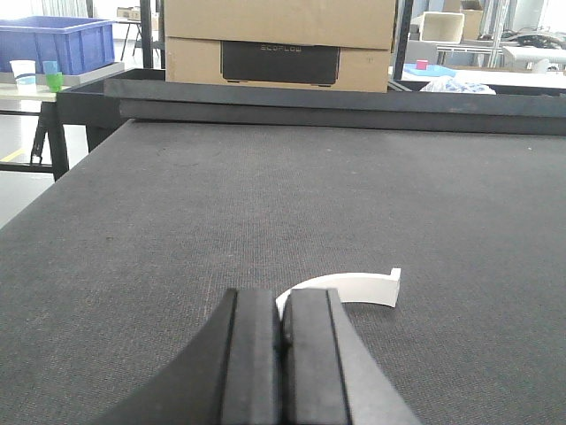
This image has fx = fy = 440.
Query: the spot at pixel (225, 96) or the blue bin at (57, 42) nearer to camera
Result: The spot at pixel (225, 96).
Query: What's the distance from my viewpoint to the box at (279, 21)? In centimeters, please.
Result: 85.5 cm.
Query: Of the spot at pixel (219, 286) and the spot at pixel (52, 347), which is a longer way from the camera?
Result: The spot at pixel (219, 286).
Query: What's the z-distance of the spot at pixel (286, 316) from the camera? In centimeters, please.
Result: 9.3 cm.
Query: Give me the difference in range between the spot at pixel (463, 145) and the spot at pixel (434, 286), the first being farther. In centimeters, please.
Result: 44.5 cm.
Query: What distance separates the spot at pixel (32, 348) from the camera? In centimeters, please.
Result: 31.2 cm.
